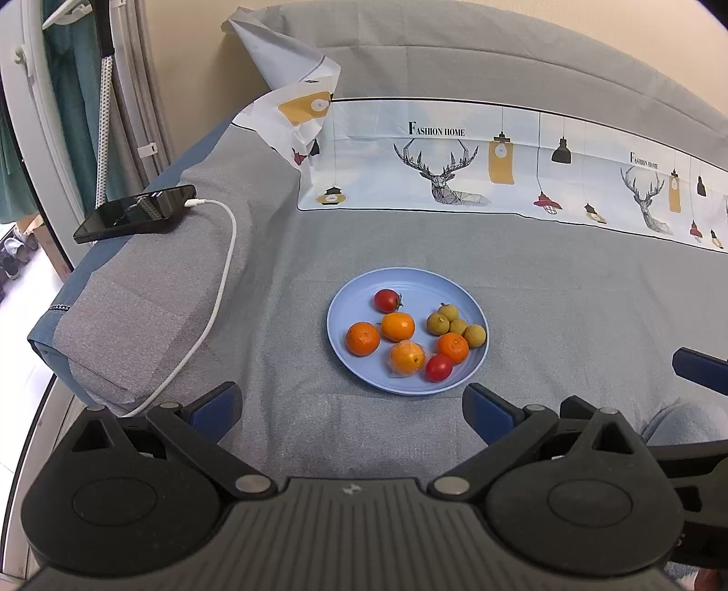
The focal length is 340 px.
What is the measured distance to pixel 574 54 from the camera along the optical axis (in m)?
0.48

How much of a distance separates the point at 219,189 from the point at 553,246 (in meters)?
0.55

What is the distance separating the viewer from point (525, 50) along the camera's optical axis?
50.4 cm

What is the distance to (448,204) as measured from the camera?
24.38 inches

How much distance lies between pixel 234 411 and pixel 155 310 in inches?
6.29

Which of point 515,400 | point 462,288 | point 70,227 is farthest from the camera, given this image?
point 70,227

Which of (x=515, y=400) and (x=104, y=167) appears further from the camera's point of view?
(x=104, y=167)

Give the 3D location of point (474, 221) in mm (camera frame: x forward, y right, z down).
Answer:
(580, 217, -152)

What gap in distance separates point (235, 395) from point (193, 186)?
11.14 inches

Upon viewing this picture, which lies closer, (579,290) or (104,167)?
(579,290)

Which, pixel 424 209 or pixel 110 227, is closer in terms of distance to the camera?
pixel 110 227

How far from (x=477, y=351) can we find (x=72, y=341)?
1.297 feet

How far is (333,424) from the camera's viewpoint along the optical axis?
1.051 feet

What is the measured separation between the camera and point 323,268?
0.49 meters

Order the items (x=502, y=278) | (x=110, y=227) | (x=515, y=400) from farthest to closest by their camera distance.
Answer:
(x=502, y=278), (x=515, y=400), (x=110, y=227)

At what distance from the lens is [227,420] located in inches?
4.73

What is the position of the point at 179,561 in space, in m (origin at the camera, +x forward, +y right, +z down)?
(0.035, -0.027, 0.040)

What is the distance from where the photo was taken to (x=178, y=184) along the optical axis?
1.129 feet

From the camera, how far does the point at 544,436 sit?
75mm

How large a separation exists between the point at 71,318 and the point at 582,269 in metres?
0.68

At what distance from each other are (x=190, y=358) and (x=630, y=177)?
98.8cm

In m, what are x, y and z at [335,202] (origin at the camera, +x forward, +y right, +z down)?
(0.623, -0.039, -0.193)

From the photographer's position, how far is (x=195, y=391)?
0.24 meters
